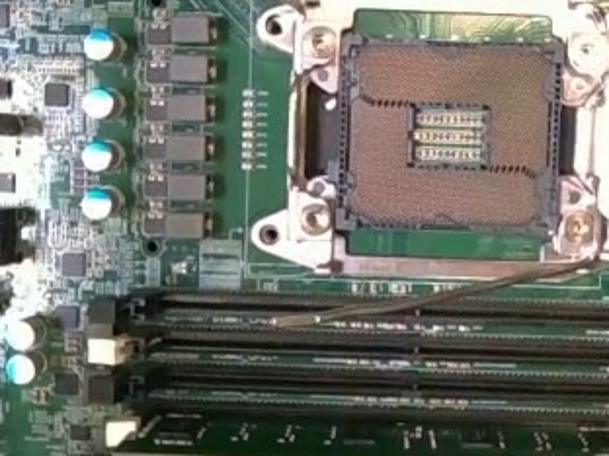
What's the 3D distance the point at (x=385, y=20) to the point at (x=315, y=380)? No need to be exact.
Answer:
99 mm
How much distance separates the camera from the point at (x=385, y=20)? No need to be exact.
Answer:
203 mm
Estimate the distance from the camera to the point at (x=551, y=69). No need to be exact.
Answer:
199 mm
What depth does the camera see the point at (x=24, y=14) at? No need to be exact.
Answer:
214 mm
how far away is the point at (x=166, y=297) from the camera in this shot
No need to be exact.
Answer:
210 mm
How far off is the point at (x=102, y=273) from whoever took this picture? No need to be exact.
Answer:
217 mm
